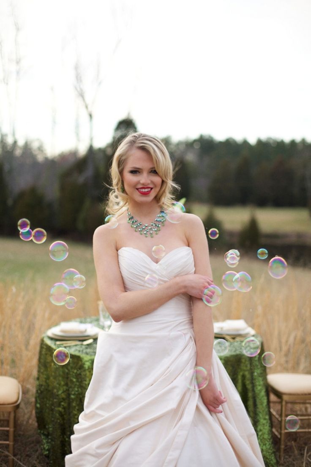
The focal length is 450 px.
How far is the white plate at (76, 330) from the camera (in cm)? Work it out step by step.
Opposite edges: (47, 331), (99, 331)
Physical span ≈ 37.4 cm
Span in the image = 99 - 47 = 52 px
Distance = focal length × physical span / span in the image = 450 × 37.4 / 52 = 323.7 cm
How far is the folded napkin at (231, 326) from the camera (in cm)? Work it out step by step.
Opposite edges: (213, 327), (248, 325)
Physical span ≈ 25.8 cm
Span in the image = √((248 - 213)² + (327 - 325)²) = 35 px
Distance = focal length × physical span / span in the image = 450 × 25.8 / 35 = 331.7 cm
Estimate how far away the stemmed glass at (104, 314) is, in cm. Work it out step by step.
Opposite edges: (101, 301), (103, 330)
Physical span ≈ 19.5 cm
Span in the image = √((103 - 101)² + (330 - 301)²) = 29 px
Distance = focal length × physical span / span in the image = 450 × 19.5 / 29 = 302.6 cm
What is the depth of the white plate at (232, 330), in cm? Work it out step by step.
Opposite edges: (213, 331), (254, 331)
Physical span ≈ 29.8 cm
Span in the image = 254 - 213 = 41 px
Distance = focal length × physical span / span in the image = 450 × 29.8 / 41 = 327.1 cm
